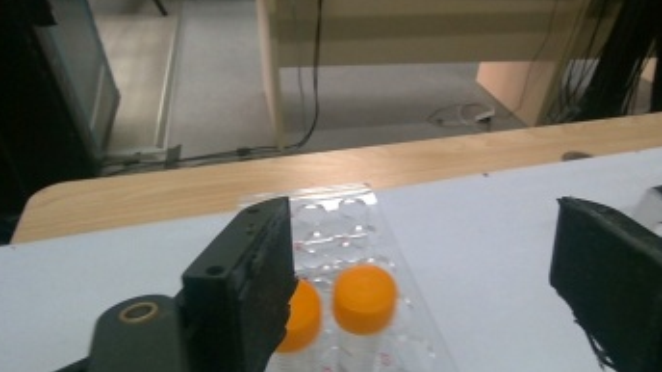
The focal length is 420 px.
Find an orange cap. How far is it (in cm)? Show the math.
Position in the image: (364, 292)
Edge pixels: (364, 265), (364, 334)
Size in pixels = 334 - 265 = 69 px
True size ~ 2.2 cm
Depth = focal length * true size / size in pixels = 420 * 2.2 / 69 = 13.4 cm
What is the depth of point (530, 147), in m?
0.49
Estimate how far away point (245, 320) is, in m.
0.07
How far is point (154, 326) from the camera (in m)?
0.06
